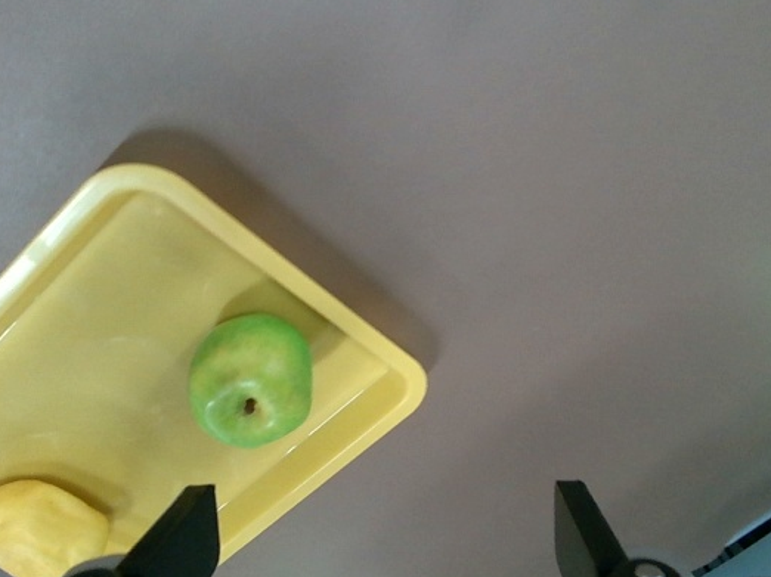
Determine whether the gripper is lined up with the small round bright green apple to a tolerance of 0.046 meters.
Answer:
no
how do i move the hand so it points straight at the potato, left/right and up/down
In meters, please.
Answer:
0.259 meters left, then 0.132 meters down
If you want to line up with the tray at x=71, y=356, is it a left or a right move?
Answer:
left
